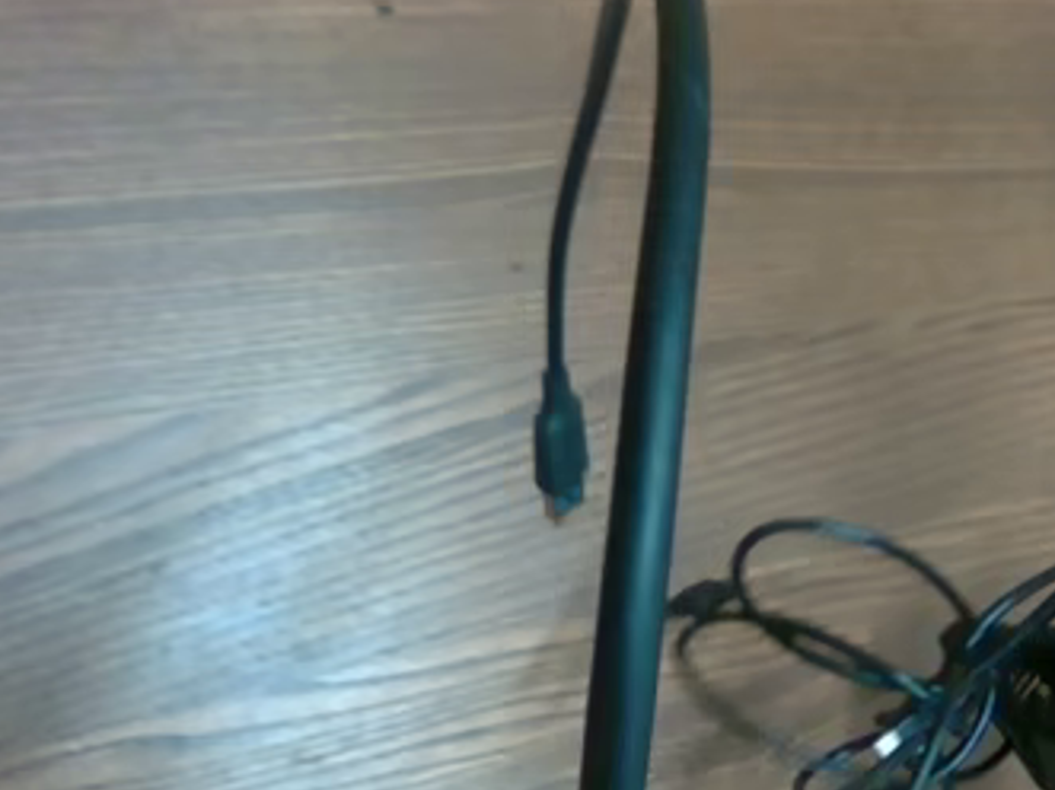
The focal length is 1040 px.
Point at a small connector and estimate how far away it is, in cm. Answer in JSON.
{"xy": [559, 418], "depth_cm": 49.8}
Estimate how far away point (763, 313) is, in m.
0.560
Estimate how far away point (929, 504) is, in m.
0.588
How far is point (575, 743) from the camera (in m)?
0.478
